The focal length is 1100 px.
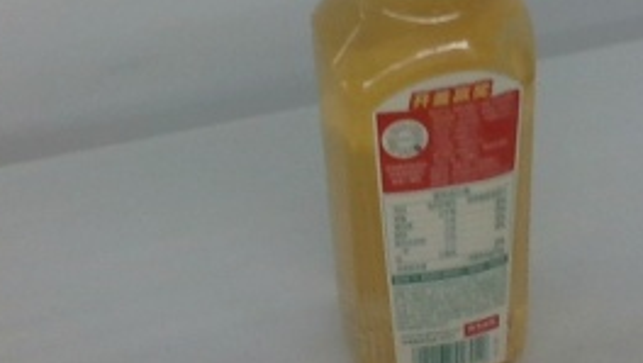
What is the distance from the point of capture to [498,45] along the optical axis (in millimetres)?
292

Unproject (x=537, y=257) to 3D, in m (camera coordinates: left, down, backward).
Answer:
(-0.082, 0.029, -0.420)

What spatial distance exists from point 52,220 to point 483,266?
0.693 feet

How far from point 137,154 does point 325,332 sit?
0.147 m

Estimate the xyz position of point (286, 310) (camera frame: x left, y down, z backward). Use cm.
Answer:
(1.3, 4.8, -41.2)

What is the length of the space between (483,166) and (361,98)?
42 mm

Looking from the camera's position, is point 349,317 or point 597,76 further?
point 597,76

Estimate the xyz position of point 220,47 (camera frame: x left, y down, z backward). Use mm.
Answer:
(49, -65, -537)

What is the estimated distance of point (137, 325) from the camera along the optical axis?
415 millimetres

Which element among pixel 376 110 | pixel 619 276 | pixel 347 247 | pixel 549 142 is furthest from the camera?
pixel 549 142

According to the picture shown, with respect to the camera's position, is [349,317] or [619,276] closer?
[349,317]

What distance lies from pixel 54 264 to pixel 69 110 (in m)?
0.118

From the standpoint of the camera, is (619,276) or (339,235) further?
(619,276)

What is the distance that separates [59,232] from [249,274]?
87 mm

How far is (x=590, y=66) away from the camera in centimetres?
52.1

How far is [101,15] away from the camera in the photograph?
51.4 centimetres

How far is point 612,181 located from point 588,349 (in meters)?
0.094

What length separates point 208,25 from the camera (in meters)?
0.528

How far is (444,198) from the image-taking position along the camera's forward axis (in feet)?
1.030

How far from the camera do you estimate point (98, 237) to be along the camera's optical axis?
0.456 m

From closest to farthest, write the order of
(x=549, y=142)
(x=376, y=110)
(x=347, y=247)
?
(x=376, y=110) → (x=347, y=247) → (x=549, y=142)

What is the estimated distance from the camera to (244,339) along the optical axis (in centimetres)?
40.4

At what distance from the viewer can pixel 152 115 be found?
55.3 centimetres
